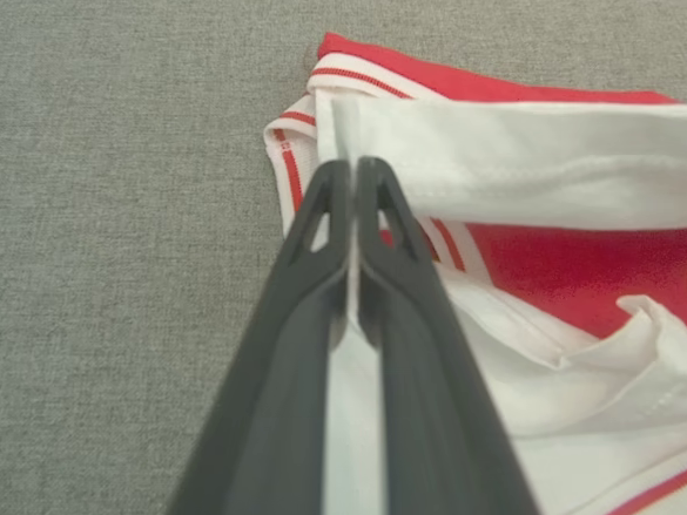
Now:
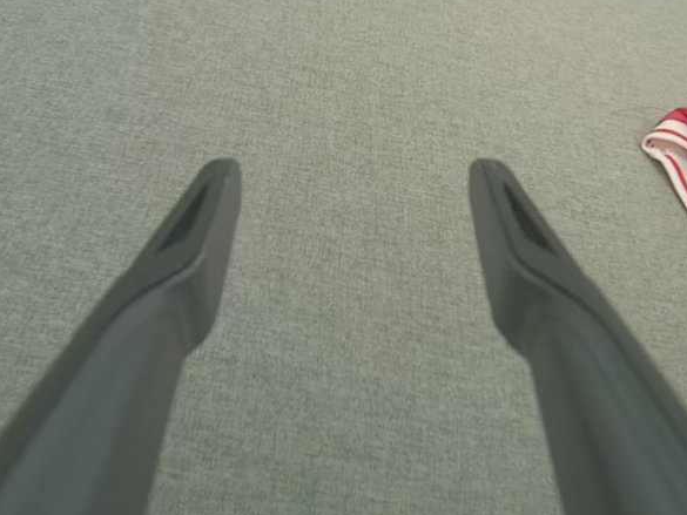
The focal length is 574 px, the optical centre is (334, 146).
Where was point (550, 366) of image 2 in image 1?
on the gripper
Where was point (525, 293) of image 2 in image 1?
on the gripper
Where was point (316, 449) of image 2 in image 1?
out of view
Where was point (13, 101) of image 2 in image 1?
out of view
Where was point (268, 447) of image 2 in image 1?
out of view
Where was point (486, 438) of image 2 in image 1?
out of view
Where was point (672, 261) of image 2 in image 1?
hidden
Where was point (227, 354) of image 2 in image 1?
out of view
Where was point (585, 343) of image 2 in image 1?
on the gripper
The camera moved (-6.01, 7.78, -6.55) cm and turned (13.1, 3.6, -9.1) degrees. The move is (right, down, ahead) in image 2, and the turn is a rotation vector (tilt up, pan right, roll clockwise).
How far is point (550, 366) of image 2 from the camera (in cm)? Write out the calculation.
In image 1: it moves with the camera, so can't triangulate
Depth ≈ 7.2 cm
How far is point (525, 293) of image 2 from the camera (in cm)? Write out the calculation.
In image 1: it moves with the camera, so can't triangulate
Depth ≈ 7.9 cm
